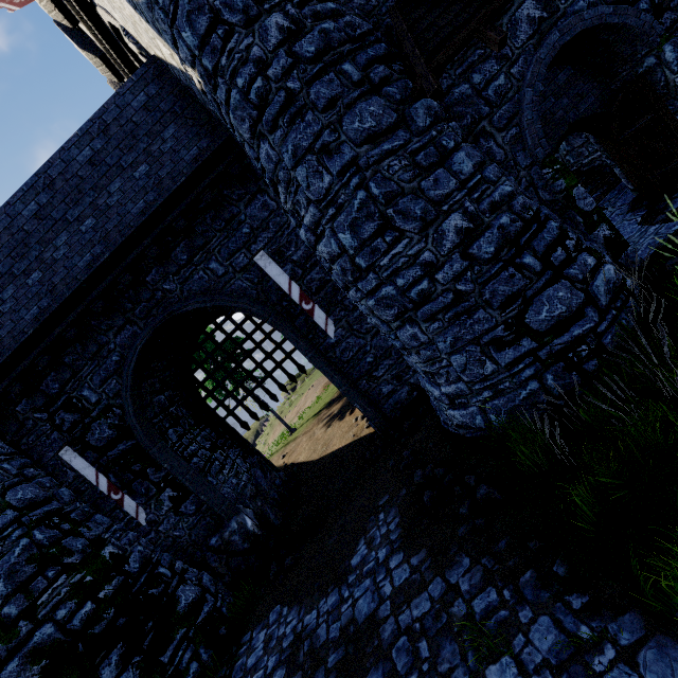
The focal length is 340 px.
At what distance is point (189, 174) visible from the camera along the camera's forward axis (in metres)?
8.44

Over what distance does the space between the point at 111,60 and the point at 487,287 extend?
14.3 meters

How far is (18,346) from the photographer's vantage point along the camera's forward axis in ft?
27.8

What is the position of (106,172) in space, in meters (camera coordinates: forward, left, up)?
(8.34, 5.72, 4.11)

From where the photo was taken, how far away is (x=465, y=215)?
5.25 m

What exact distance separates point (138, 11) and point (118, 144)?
2.89m

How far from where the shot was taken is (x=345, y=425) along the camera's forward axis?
543 inches

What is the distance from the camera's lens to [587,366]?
17.5 feet

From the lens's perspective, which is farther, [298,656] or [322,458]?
[322,458]

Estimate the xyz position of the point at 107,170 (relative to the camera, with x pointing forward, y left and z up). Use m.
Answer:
(8.34, 5.70, 4.16)

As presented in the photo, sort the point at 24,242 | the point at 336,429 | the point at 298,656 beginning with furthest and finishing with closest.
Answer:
the point at 336,429
the point at 24,242
the point at 298,656

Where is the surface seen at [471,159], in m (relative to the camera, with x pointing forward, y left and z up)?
(5.51, -2.16, 2.92)

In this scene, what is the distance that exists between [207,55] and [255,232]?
4062mm

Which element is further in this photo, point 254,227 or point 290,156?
point 254,227

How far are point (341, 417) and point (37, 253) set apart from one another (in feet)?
37.6

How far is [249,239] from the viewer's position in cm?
923

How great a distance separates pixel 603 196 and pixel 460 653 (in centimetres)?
1181

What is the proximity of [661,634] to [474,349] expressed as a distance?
3.70m

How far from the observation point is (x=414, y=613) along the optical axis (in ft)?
15.3

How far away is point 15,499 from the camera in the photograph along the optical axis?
273 inches

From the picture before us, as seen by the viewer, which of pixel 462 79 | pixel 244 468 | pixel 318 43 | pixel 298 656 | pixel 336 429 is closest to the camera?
pixel 318 43

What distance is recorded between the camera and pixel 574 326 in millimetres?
5359

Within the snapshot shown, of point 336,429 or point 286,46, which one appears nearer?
point 286,46
